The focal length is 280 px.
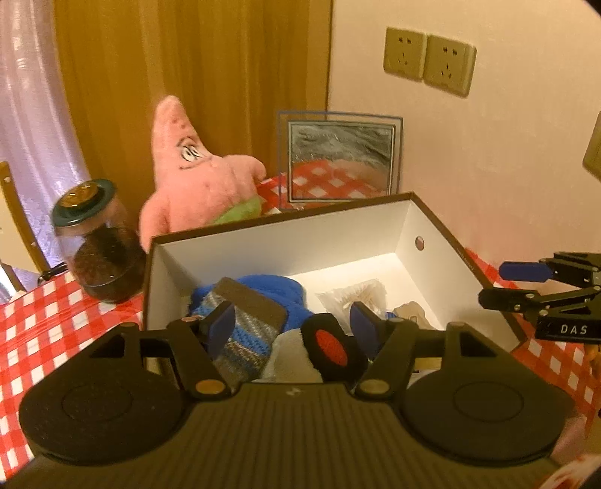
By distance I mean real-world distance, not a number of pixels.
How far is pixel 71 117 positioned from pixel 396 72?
540mm

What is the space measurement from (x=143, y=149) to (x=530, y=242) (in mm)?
653

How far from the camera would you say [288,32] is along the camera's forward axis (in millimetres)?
424

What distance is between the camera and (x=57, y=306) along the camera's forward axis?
33.7 cm

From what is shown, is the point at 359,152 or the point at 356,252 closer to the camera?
the point at 356,252

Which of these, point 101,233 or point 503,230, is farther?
point 503,230

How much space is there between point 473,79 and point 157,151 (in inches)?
19.60

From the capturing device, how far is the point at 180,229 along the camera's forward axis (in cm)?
35.6

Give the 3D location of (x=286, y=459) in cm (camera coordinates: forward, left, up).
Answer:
(3.9, 0.1, -4.0)

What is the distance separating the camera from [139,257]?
1.207 ft

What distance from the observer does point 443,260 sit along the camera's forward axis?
1.053 feet

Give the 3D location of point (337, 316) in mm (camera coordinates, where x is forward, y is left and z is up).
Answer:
(340, -56, -98)

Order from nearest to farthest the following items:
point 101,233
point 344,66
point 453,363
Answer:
point 453,363, point 101,233, point 344,66

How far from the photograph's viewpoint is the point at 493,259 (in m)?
0.415

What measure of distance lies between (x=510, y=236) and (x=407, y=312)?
0.798ft

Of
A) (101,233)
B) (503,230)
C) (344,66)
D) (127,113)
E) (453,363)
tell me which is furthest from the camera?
(344,66)

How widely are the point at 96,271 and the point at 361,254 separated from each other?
1.258ft

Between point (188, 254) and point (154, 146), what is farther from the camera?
point (154, 146)

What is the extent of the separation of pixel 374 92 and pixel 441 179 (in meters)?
0.215

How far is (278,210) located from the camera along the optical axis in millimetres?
514

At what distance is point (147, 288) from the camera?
0.825ft

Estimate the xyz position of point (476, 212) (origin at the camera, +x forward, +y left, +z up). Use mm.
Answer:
(415, -323, 45)

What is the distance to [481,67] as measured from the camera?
294mm
